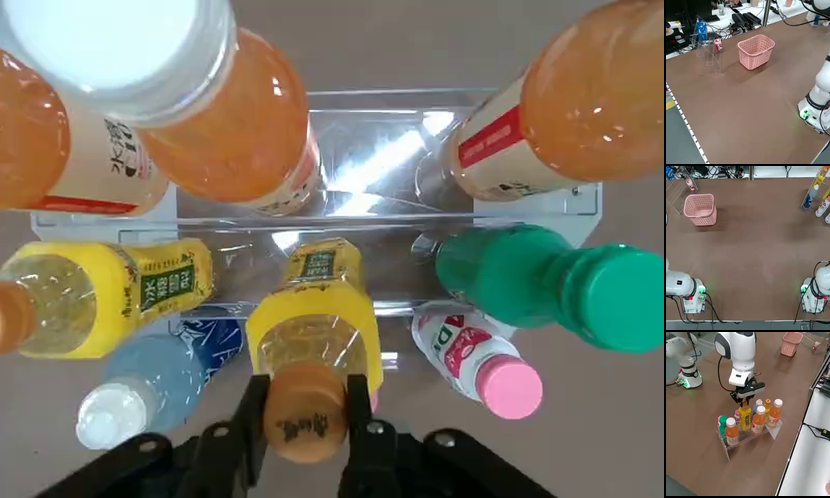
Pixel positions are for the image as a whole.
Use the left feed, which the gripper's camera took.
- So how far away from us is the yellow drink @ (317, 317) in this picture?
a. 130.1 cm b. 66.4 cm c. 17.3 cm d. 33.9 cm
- c
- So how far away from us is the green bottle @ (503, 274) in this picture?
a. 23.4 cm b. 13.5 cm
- a
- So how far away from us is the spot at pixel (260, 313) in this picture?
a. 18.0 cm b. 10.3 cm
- a
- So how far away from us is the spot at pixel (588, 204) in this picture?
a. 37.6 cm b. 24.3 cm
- b
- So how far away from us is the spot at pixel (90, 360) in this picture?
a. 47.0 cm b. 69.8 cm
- a
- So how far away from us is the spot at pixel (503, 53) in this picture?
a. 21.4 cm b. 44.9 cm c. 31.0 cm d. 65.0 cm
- b
